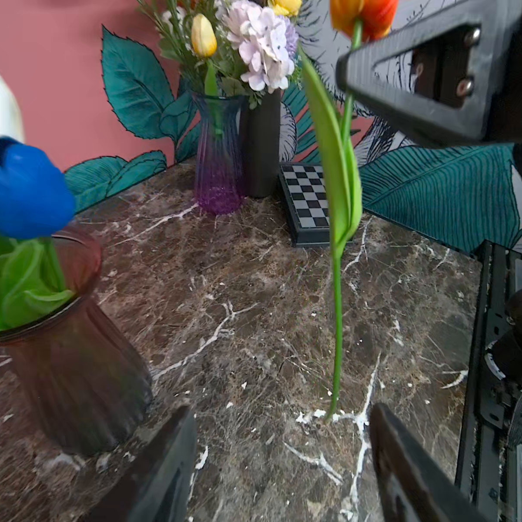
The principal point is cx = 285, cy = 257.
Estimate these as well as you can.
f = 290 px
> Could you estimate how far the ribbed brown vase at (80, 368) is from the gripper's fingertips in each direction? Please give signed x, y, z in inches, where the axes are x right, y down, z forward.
(-6.3, 1.4, 5.5)
